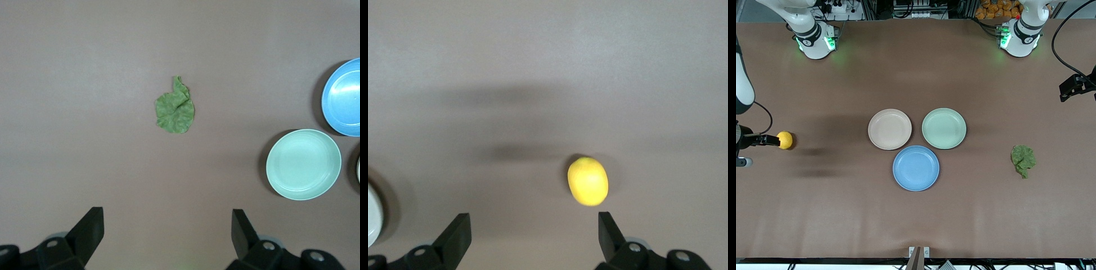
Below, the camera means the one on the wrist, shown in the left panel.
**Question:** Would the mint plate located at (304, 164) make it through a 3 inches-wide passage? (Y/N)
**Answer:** N

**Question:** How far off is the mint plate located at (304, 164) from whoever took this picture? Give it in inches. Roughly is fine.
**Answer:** roughly 23 inches

